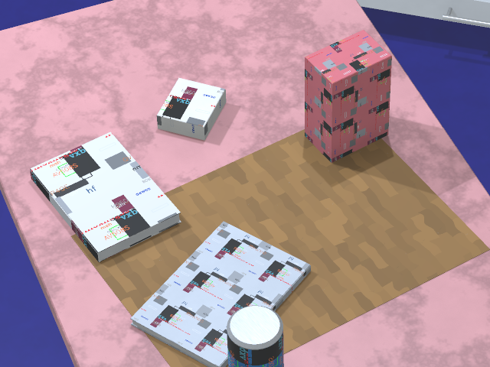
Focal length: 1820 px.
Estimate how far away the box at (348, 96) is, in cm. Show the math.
True size ≈ 16.3 cm
Edges: (348, 37), (348, 154)
Apparent size = 154 − 37 = 117 px
Distance from the camera = focal length × true size / apparent size = 1820 × 16.3 / 117 = 253.6 cm
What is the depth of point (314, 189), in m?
2.435
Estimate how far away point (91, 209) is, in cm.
239.2
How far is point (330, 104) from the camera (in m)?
2.393
